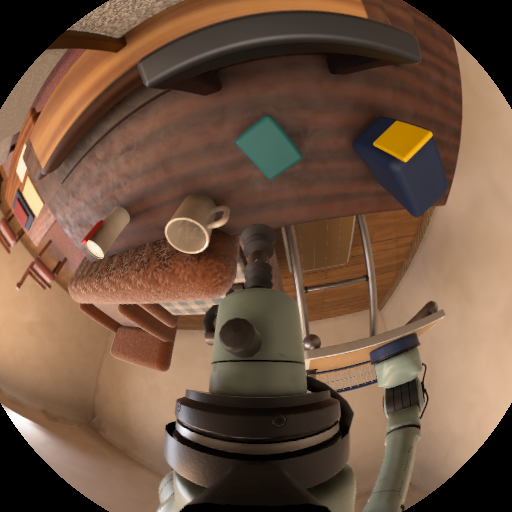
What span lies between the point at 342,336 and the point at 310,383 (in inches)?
108.81

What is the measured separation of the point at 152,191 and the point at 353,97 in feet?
1.440

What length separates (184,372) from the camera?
237.0cm

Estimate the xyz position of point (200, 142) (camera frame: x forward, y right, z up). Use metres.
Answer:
(0.261, -0.099, 0.202)

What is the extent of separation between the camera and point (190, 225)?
37.3 centimetres

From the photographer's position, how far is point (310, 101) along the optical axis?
0.205 m

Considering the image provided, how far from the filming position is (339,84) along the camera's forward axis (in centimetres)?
17.2

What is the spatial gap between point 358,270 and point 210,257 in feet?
5.771

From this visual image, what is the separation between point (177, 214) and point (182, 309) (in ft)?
3.425

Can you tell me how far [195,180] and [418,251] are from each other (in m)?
2.036

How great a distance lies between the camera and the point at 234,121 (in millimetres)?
237

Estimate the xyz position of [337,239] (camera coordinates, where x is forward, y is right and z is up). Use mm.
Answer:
(1175, 582, 118)

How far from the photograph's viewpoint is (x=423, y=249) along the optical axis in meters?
1.198

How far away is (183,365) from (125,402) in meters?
1.752

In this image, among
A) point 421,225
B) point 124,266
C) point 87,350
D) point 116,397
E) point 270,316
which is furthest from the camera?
point 87,350

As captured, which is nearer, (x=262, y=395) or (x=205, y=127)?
(x=262, y=395)

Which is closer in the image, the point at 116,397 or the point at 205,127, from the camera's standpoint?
the point at 205,127

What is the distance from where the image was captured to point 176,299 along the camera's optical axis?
0.381 meters

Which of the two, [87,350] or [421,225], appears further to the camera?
[87,350]

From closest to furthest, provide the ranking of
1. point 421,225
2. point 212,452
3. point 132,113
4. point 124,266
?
1. point 212,452
2. point 132,113
3. point 124,266
4. point 421,225

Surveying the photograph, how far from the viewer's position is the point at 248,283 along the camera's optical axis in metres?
0.093

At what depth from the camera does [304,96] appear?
7.85 inches

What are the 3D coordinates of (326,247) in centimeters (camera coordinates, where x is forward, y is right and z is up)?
(123.4, 51.7, 6.2)
